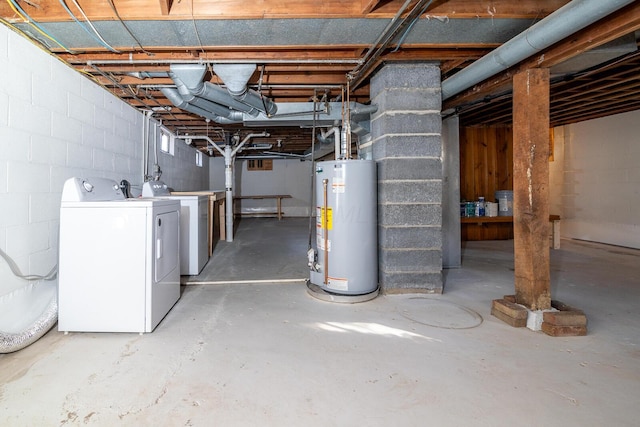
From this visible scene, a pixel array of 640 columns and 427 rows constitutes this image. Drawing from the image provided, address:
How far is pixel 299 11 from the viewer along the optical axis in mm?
1844

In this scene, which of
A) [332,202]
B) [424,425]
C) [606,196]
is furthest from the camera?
[606,196]

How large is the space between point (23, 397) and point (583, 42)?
334 centimetres

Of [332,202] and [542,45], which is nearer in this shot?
[542,45]

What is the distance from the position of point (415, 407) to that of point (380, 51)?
2174 mm

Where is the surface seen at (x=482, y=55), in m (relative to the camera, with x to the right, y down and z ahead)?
(1.33, -1.29, 2.40)

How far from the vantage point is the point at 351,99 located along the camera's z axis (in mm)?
3543

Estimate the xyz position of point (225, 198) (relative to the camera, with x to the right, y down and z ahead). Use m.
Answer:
(-1.78, -0.28, 5.54)

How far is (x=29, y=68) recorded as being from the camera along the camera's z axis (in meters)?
1.94

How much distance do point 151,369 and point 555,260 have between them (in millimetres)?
4601

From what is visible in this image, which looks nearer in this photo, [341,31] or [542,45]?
[542,45]

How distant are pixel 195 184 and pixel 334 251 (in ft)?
18.0

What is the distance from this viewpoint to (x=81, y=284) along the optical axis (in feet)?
5.97

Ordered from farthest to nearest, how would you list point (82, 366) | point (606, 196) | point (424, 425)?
point (606, 196)
point (82, 366)
point (424, 425)

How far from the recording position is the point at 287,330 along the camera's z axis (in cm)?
192

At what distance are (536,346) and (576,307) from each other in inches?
36.4

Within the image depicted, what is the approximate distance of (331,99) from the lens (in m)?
3.50

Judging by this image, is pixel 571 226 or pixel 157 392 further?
pixel 571 226

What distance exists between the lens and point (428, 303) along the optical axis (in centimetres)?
237

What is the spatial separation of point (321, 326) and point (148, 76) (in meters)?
2.64

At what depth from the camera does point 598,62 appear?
86.7 inches

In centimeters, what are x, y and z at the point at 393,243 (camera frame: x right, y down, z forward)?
(64, 26, 254)

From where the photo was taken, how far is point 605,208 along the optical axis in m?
4.98
